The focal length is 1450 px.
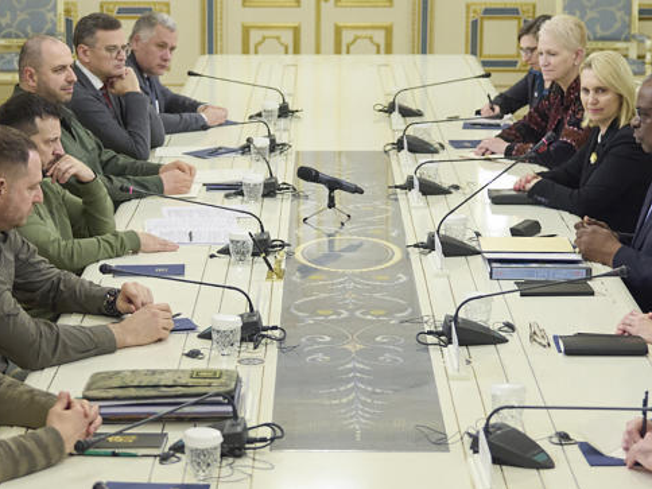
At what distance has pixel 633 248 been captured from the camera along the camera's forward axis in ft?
13.5

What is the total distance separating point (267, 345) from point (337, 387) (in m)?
0.30

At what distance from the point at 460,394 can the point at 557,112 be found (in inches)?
111

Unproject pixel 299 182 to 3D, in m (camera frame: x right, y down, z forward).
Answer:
(-0.09, -0.21, 5.01)

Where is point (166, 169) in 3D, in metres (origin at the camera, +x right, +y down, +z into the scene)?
(-0.54, -0.26, 4.93)

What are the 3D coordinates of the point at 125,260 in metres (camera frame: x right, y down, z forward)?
(-0.55, 0.04, 4.04)

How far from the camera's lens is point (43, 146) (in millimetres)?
4149

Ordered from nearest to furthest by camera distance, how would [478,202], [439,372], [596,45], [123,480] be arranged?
[123,480]
[439,372]
[478,202]
[596,45]

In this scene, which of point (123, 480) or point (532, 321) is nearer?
point (123, 480)

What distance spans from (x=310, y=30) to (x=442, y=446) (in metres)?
7.14

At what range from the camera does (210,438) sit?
262 centimetres

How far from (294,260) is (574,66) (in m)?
1.97

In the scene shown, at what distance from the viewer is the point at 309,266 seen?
402 cm

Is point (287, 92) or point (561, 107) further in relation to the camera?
point (287, 92)

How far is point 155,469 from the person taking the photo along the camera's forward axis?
2.70m

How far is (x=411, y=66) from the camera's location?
7668 millimetres

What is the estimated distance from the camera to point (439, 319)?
354 centimetres

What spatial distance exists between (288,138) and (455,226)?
1.76m

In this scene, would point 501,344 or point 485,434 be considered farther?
point 501,344

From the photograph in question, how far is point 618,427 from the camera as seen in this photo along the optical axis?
288 centimetres

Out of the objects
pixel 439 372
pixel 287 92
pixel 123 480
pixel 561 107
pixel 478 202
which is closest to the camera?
pixel 123 480

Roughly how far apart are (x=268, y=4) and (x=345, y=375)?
6.71 metres

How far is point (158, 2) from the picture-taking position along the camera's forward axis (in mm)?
9557
